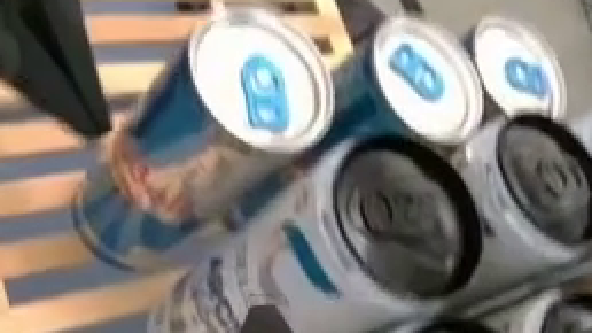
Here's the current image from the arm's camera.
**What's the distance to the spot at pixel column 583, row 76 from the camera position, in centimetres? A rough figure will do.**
approx. 255 centimetres

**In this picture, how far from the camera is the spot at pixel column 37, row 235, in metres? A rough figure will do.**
approx. 0.32 metres

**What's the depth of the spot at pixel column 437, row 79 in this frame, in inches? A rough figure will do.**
approx. 11 inches

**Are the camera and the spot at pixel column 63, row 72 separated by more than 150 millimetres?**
yes

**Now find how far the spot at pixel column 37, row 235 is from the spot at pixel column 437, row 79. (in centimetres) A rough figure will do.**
approx. 18 centimetres

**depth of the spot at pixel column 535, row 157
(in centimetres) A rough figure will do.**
approx. 26 centimetres

